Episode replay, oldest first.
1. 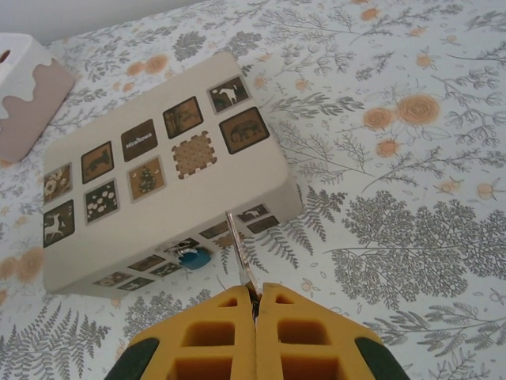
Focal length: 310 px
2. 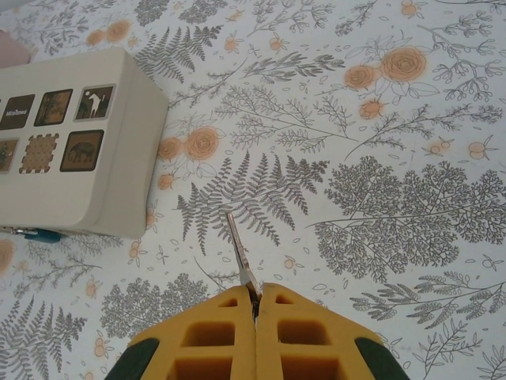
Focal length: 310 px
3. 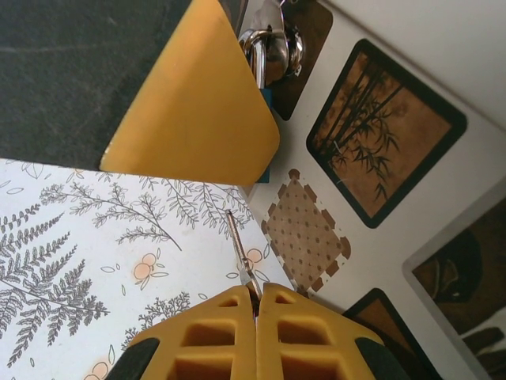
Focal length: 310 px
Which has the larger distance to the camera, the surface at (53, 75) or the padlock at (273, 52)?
padlock at (273, 52)
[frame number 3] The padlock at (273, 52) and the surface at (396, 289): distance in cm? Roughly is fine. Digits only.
6
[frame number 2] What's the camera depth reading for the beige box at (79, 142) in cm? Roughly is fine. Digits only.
28
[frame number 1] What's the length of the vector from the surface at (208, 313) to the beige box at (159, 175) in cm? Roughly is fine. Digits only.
23
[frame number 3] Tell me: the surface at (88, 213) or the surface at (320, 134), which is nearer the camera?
surface at (320, 134)
